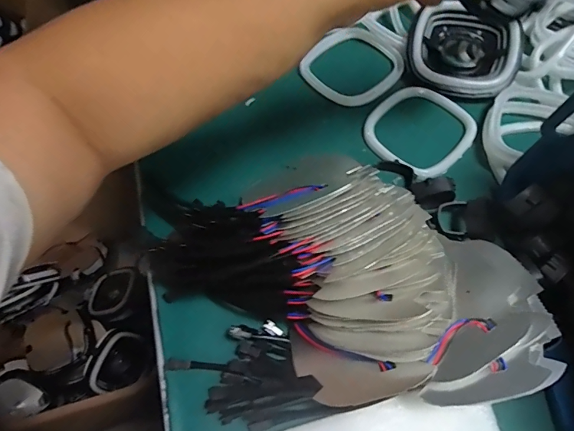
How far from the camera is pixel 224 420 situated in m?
0.35

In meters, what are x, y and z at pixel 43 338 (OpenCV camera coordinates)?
(-0.512, 0.258, 0.857)

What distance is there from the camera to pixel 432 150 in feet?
1.61

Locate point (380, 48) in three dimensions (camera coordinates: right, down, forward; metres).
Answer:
(0.130, -0.230, 0.562)

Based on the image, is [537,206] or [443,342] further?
[537,206]

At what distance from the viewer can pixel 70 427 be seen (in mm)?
563

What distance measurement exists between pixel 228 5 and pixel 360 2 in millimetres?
94

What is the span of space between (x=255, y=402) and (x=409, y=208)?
0.705ft

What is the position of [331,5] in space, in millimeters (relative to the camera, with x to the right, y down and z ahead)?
(32, -149, 289)

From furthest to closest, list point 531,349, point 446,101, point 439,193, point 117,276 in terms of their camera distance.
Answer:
point 117,276
point 446,101
point 439,193
point 531,349

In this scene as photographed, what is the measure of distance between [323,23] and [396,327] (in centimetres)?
24.3

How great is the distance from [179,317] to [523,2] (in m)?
0.42

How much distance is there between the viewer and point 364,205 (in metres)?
0.36

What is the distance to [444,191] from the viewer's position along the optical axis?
16.88 inches

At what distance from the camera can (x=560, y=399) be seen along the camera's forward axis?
36.5 centimetres

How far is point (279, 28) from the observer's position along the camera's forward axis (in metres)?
0.29

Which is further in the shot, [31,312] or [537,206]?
[31,312]

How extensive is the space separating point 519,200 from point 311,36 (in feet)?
0.89

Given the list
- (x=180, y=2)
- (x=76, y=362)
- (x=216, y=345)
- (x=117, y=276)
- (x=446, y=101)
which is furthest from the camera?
(x=117, y=276)

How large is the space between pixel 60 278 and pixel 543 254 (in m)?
1.09

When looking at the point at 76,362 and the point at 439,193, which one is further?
the point at 76,362

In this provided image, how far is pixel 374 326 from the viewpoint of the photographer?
1.097 ft

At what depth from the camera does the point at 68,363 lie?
846 mm
